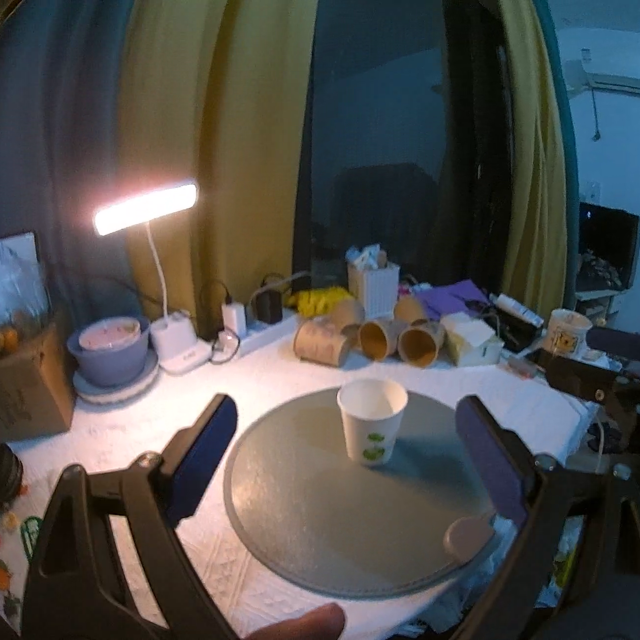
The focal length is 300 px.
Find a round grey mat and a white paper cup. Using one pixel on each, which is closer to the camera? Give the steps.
Round grey mat: at (297, 517), depth ~ 24.4 cm
White paper cup: at (372, 422), depth ~ 27.2 cm
Depths: 24.4 < 27.2
Closer to the camera: round grey mat
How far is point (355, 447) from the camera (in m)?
0.299
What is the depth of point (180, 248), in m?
0.469
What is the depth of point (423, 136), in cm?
98.7
